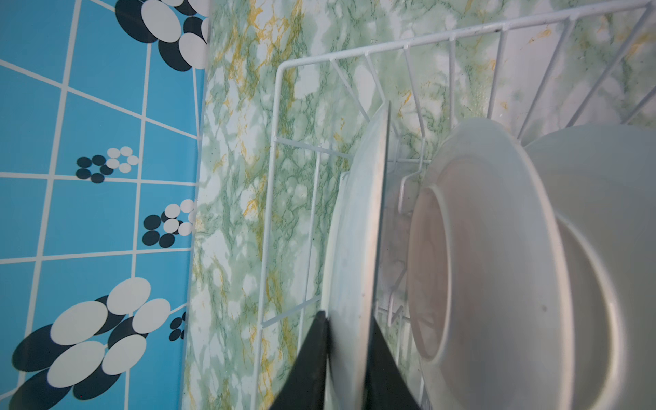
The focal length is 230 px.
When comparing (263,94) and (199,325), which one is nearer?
(263,94)

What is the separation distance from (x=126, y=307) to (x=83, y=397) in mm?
117

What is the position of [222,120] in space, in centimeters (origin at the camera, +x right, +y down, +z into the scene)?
(-20.3, -11.0, 38.8)

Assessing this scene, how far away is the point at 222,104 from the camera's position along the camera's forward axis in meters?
0.387

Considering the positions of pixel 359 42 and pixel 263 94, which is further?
pixel 263 94

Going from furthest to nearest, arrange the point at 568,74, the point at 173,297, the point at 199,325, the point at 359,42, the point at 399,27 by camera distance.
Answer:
1. the point at 173,297
2. the point at 199,325
3. the point at 359,42
4. the point at 399,27
5. the point at 568,74

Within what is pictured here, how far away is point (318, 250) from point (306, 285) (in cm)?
4.8

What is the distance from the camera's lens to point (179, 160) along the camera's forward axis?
1.392 feet

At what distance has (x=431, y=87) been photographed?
240 mm

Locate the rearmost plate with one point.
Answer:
(354, 231)

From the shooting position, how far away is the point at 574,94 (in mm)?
191

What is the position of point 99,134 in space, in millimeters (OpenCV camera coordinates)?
(-352, -75, 331)

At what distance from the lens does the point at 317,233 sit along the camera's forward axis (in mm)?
299

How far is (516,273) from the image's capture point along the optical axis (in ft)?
0.265

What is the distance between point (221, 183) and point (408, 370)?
1.194 ft

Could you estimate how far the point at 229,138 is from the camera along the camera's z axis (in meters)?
0.379

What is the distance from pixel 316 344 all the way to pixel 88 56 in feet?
1.539

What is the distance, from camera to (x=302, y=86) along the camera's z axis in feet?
1.033
